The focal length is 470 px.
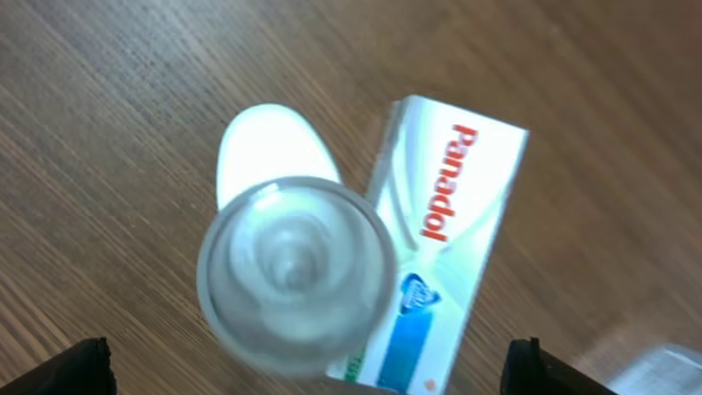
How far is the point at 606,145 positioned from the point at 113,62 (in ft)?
0.744

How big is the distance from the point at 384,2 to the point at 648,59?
0.128 metres

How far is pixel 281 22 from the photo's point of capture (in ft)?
0.658

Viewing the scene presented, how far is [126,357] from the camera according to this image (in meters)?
0.199

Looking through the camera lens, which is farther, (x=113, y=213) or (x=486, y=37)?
(x=486, y=37)

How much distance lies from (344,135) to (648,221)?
0.503 feet

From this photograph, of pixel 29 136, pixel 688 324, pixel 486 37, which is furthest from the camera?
pixel 688 324

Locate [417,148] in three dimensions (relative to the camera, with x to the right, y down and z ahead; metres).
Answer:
(0.026, -0.020, 0.189)

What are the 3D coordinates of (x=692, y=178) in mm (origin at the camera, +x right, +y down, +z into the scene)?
(164, -9, 237)

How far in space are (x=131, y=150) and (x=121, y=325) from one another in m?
0.078

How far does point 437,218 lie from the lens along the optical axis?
0.192 m

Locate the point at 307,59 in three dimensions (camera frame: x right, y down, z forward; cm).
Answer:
(-2.0, -6.1, 20.3)

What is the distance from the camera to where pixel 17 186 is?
18.7 centimetres

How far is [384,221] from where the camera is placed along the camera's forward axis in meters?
0.189

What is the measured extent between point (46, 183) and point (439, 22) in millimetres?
186

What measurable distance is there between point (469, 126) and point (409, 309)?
3.08 inches

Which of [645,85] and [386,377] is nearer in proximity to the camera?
[386,377]

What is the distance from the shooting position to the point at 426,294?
193mm

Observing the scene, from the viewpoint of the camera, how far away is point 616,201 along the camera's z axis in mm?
232

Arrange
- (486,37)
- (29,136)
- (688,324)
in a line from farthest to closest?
(688,324) → (486,37) → (29,136)

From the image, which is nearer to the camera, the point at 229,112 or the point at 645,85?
the point at 229,112

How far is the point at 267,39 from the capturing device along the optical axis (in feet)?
0.656

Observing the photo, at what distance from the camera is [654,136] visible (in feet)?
0.763
